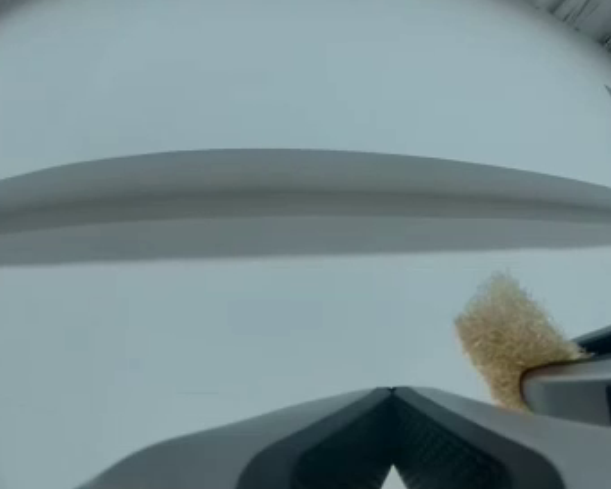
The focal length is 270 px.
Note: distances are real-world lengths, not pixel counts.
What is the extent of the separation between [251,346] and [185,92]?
50.9cm

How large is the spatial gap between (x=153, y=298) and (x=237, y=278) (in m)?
0.179

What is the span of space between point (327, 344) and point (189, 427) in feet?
1.022

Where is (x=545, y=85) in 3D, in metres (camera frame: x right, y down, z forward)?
(0.684, -0.502, 0.533)

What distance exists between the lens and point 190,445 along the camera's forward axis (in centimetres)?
6.3

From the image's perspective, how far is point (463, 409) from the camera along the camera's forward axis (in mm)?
71

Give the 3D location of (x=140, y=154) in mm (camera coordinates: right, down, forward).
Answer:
(-307, -159, 475)

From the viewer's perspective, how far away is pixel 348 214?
1.873 ft

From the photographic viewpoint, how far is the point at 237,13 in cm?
59.7

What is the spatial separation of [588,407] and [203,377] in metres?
0.557

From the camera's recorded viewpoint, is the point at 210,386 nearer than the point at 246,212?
Yes

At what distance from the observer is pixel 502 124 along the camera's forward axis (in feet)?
1.556

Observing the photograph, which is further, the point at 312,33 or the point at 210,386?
the point at 312,33

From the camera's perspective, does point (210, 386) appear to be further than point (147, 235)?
No

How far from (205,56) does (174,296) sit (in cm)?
50.8

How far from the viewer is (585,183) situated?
1.466 ft

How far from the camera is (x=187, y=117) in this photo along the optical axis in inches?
19.20

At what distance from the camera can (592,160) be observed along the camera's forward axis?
450 millimetres

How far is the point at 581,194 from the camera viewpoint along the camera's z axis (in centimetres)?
49.1

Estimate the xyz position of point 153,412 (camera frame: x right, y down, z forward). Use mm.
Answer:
(-311, 317, 471)

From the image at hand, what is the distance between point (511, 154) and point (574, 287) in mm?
418
